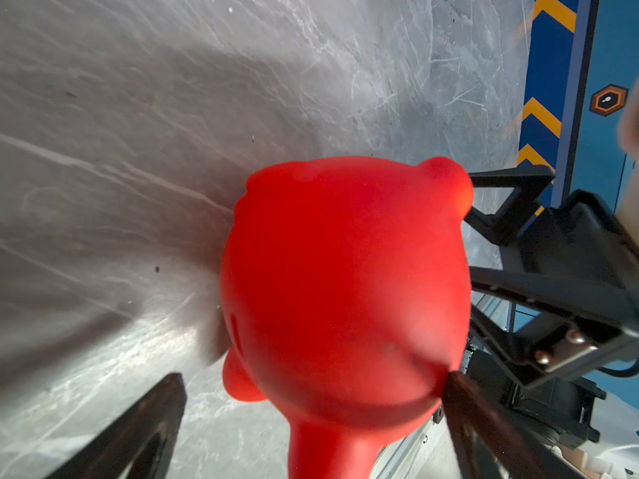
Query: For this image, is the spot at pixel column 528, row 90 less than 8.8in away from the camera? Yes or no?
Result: no
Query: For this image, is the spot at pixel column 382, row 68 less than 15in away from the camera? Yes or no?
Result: yes
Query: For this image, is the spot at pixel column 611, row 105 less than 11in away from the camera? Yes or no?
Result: no
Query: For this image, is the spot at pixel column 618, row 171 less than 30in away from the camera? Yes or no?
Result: yes
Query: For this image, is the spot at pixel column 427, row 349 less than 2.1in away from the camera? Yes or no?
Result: no
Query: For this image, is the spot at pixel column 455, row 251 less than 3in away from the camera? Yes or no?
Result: no
